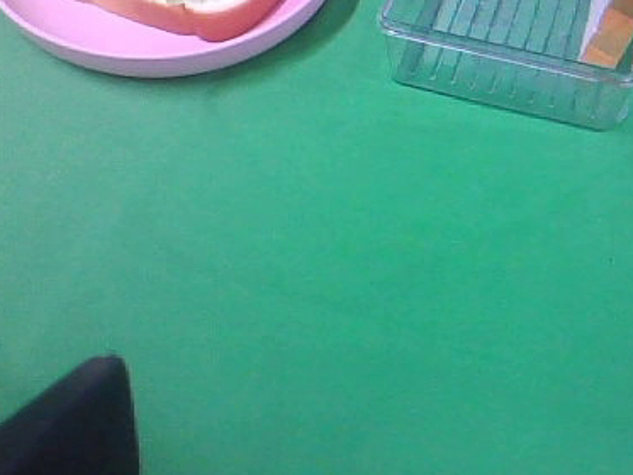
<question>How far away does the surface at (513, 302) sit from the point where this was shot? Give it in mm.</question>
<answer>371 mm</answer>
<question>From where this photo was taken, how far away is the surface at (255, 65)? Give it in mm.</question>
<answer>456 mm</answer>
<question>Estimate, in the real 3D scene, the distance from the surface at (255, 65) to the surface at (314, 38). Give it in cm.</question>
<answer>3.7 cm</answer>
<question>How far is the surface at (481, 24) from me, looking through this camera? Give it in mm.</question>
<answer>463 mm</answer>
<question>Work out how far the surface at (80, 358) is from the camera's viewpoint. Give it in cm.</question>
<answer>37.4 cm</answer>
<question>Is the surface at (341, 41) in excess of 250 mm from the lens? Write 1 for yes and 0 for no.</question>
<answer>1</answer>
